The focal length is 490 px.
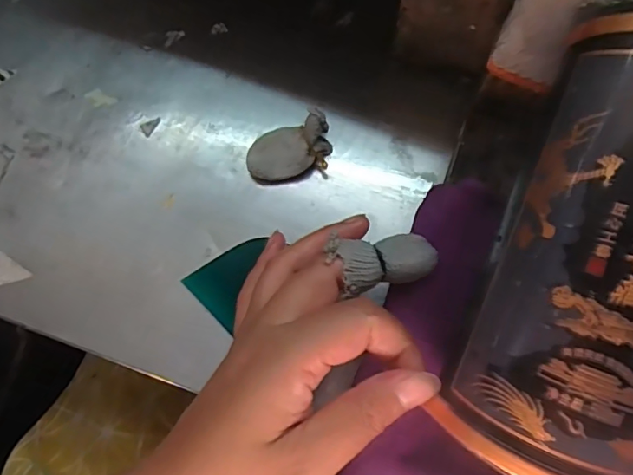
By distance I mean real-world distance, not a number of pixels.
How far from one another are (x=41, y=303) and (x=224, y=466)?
0.174 meters

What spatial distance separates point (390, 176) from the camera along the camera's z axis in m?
0.305

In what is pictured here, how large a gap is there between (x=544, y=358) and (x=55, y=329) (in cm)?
26.1

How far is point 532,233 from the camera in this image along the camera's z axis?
17.7 cm

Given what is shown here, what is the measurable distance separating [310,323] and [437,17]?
0.625ft

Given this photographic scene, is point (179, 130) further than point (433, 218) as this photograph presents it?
Yes

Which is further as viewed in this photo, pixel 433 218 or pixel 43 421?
pixel 43 421

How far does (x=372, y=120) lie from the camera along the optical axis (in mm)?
316

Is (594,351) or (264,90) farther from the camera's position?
(264,90)

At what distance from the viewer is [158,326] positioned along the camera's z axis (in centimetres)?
29.2

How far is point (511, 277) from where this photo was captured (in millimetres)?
180

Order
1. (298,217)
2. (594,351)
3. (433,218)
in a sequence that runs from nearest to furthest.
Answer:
(594,351) < (433,218) < (298,217)

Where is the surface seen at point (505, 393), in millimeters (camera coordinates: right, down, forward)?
(67, 55, 173)

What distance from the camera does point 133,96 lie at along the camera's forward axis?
32.9 centimetres

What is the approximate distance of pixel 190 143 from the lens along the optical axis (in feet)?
1.037

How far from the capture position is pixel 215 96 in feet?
1.066

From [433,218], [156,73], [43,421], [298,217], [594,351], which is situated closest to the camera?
[594,351]

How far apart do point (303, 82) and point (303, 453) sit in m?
0.232

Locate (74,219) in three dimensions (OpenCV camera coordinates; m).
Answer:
(-0.149, -0.011, 0.308)

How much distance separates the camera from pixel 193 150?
0.315 m

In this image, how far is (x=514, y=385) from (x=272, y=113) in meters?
0.222

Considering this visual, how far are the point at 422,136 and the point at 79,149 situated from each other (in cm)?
22.1

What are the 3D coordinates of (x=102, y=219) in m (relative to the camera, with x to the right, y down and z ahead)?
(-0.130, -0.011, 0.305)
